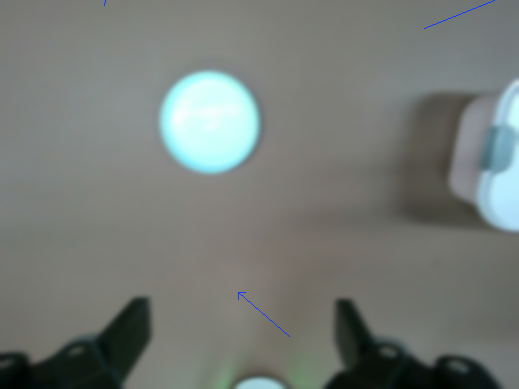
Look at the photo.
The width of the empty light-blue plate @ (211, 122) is 18.5 cm.
